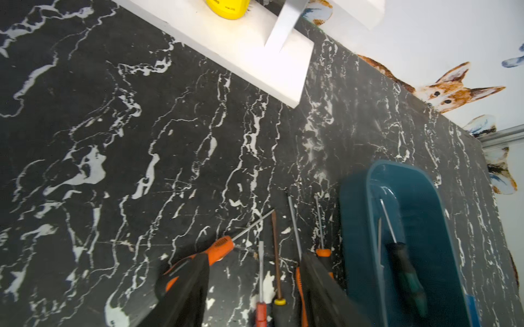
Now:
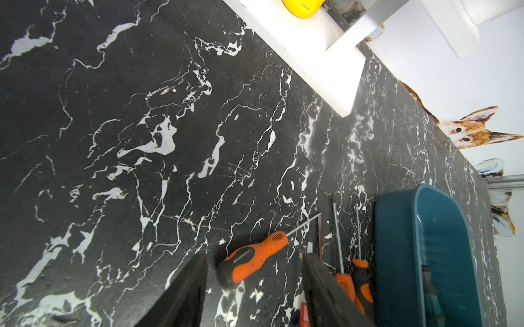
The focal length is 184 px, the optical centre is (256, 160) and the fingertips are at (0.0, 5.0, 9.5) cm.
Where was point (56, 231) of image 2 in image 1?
out of view
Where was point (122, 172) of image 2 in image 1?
[50, 208]
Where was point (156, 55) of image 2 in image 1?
[78, 90]
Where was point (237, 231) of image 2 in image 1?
[180, 244]
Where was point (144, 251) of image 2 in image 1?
[80, 279]
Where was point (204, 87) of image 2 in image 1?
[133, 110]
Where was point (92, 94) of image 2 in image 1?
[13, 141]
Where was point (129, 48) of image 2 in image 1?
[48, 89]
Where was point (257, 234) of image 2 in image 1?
[203, 243]
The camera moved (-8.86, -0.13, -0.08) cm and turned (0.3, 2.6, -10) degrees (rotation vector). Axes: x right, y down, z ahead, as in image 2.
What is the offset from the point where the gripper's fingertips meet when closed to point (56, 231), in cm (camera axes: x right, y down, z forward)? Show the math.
Match in image 1: out of view, so can't triangulate
Estimated depth ≈ 14.2 cm
Right of the camera ≈ -15.6 cm
Down from the camera ≈ 5.2 cm
Offset = (right, down, depth) - fingertips = (-15.6, 5.2, 14.2) - (0.0, 5.0, 9.5) = (-15.6, 0.2, 4.7) cm
Between the fingers? no
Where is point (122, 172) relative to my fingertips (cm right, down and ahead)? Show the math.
Match in image 1: (50, 208)
Lens distortion: small
Corrected for the turn = (50, 208) rotated by (-0.3, -2.6, 10) degrees = (24, 172)
Shift in x = 24 - 122 = -98 px
Pixels from centre = 24 - 256 = -232 px
Depth = (focal length · move right - pixels from centre · move ahead) / shift = (184 · (-8.86) - (-232) · (-0.08)) / (-98) = (-1630.24 - 18.56) / (-98) = -1648.8 / (-98) = 16.8 cm
Right of the camera = (x - centre x) · depth / focal length = (122 - 256) · 16.8 / 184 = -12.2 cm
Down from the camera = (y - centre y) · depth / focal length = (172 - 160) · 16.8 / 184 = 1.1 cm
Offset = (right, down, depth) - fingertips = (-12.2, 1.1, 16.8) - (0.0, 5.0, 9.5) = (-12.2, -3.9, 7.3) cm
Between the fingers? no
